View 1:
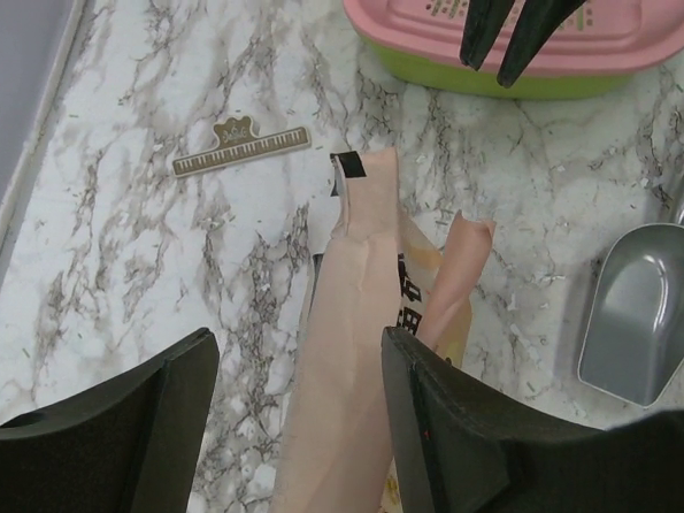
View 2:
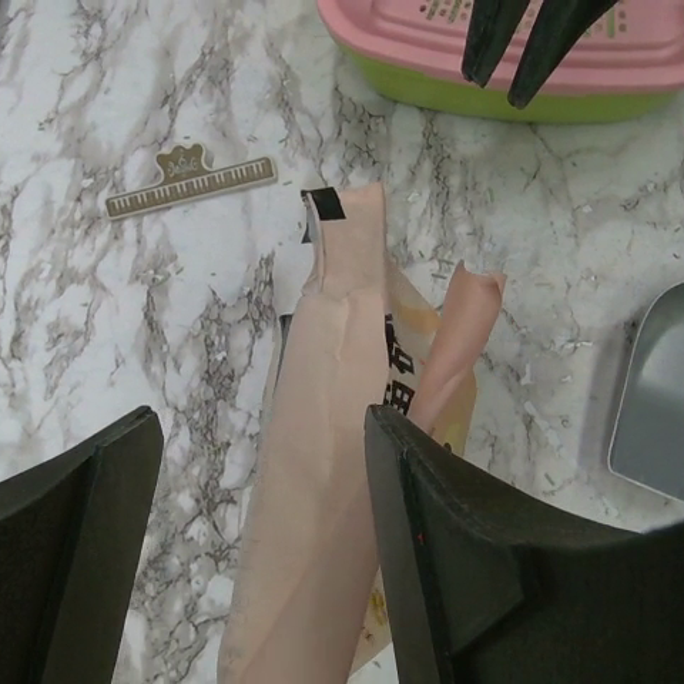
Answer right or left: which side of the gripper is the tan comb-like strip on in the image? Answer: Left
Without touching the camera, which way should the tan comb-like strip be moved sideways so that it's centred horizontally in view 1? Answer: Right
